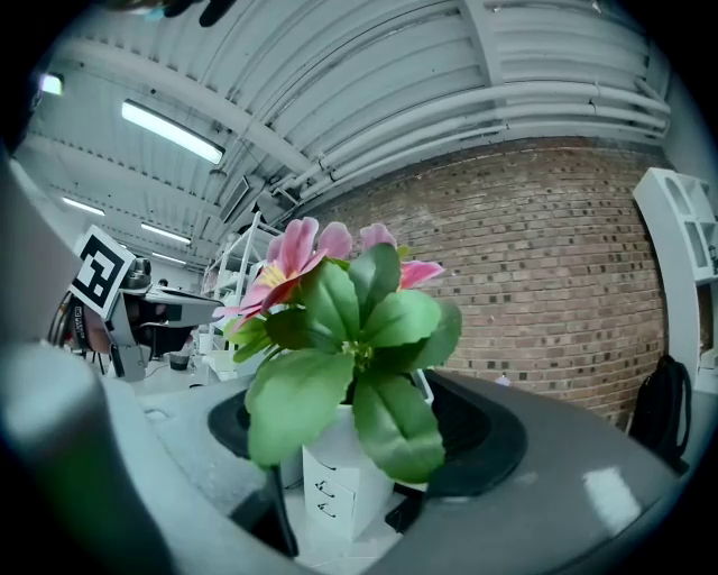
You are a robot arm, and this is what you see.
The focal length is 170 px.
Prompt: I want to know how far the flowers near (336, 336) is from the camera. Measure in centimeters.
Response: about 9.2 cm

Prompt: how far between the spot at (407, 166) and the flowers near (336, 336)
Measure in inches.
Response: about 68.7 in

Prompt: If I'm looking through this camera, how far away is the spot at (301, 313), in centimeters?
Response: about 9.5 cm

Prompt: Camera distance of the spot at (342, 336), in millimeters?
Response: about 92 mm

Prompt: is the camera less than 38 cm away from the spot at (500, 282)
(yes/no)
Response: no

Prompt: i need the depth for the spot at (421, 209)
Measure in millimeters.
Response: about 1176 mm

